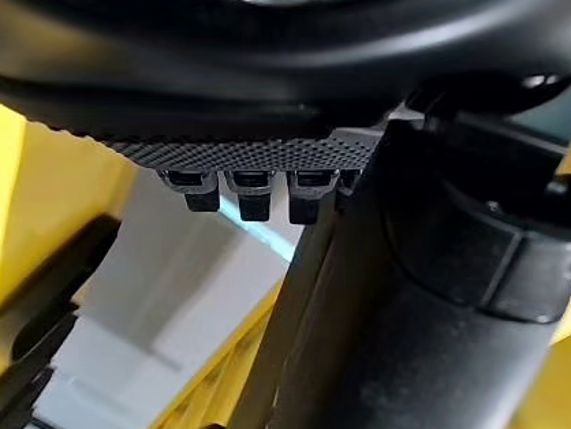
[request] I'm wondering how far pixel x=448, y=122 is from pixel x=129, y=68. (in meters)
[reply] ~0.048 m.
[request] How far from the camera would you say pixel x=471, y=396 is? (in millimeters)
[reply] ~72 mm.
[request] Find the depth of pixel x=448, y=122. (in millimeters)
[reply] ~61 mm.
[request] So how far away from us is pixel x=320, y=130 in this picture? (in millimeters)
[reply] ~72 mm.
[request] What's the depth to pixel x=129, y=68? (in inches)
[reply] ~2.5 in.
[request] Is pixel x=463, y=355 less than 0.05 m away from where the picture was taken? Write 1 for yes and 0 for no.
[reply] 0
